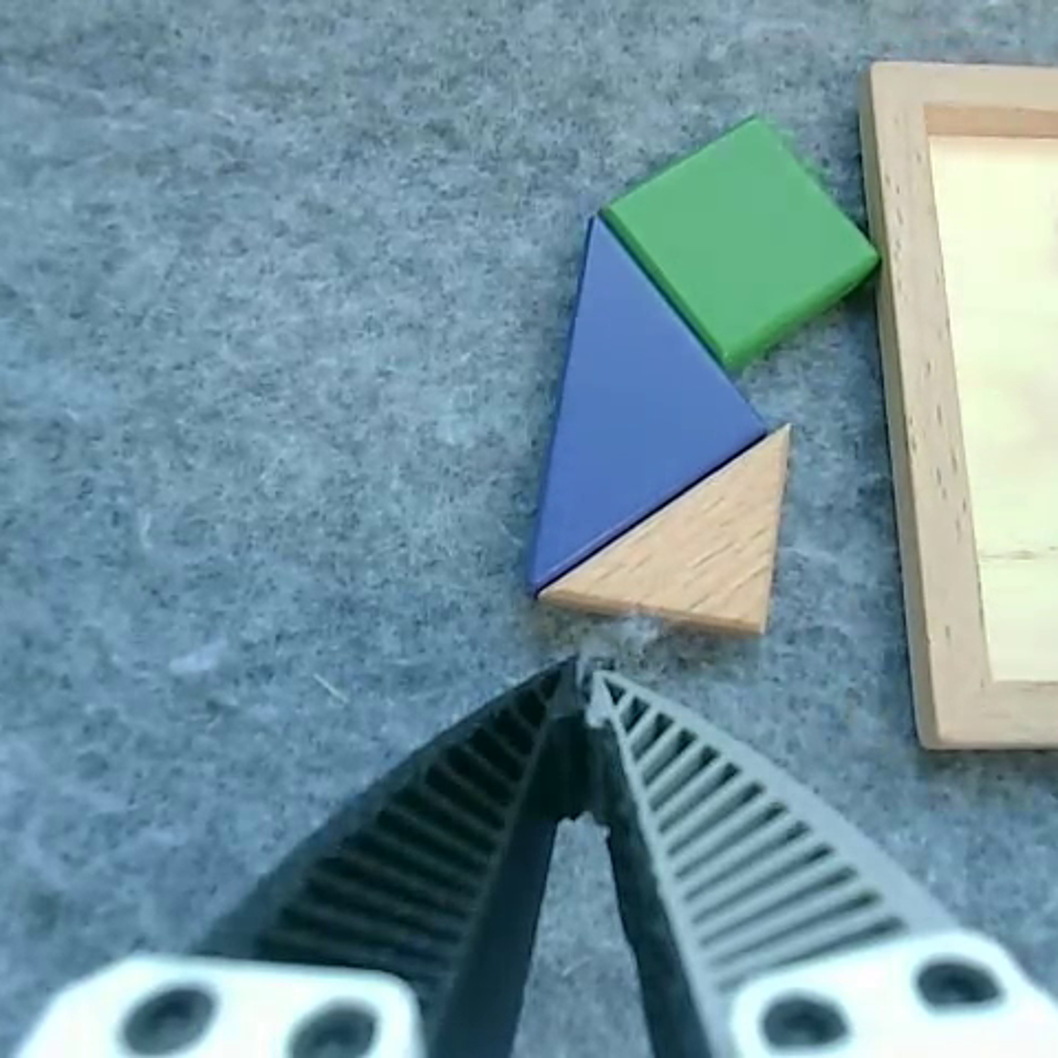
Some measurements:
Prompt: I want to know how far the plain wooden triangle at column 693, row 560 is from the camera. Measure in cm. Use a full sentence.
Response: Relative to the camera, the plain wooden triangle at column 693, row 560 sits at a depth of 14.5 centimeters.

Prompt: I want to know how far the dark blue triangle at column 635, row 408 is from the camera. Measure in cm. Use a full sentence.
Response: Relative to the camera, the dark blue triangle at column 635, row 408 sits at a depth of 15.2 centimeters.

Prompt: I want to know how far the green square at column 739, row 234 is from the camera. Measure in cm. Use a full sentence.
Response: Relative to the camera, the green square at column 739, row 234 sits at a depth of 16.0 centimeters.

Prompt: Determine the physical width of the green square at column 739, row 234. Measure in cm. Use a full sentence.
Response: A gripper closing on the green square at column 739, row 234 needs an opening of about 3.2 centimeters.

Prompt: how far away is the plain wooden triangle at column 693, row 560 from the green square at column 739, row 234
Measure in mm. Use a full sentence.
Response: As the crow flies, the green square at column 739, row 234 to the plain wooden triangle at column 693, row 560 is 54 millimeters.

